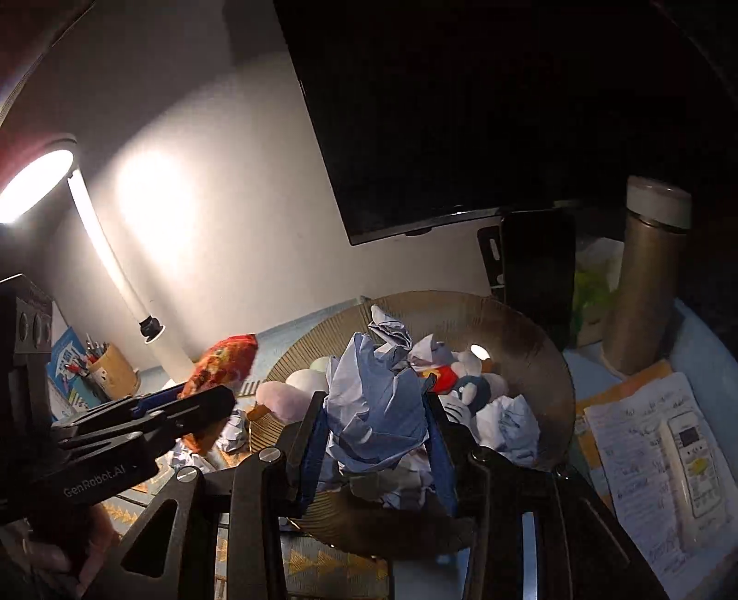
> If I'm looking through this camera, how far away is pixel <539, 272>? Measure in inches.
9.3
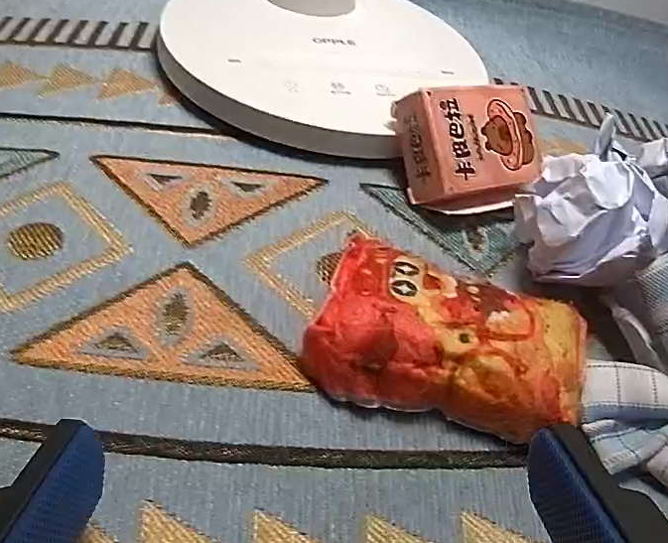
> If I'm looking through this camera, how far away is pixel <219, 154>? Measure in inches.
8.8
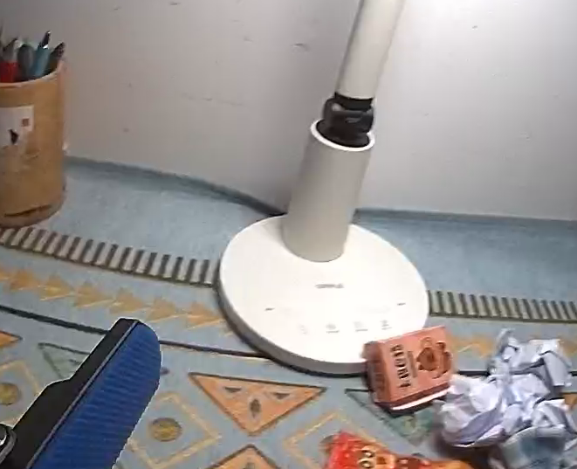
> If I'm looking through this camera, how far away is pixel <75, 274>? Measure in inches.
14.7
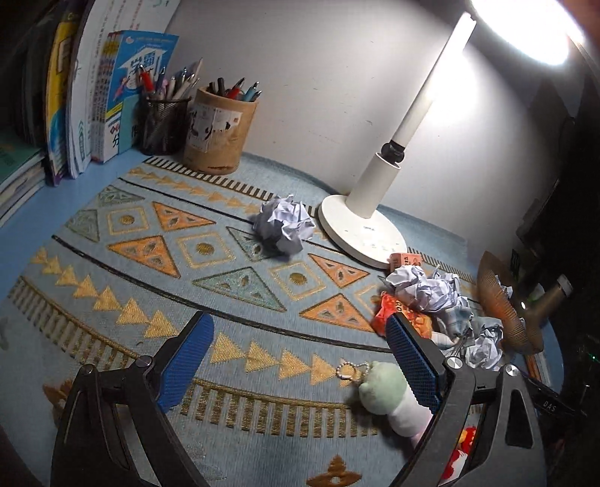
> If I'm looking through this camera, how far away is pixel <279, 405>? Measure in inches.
5.5
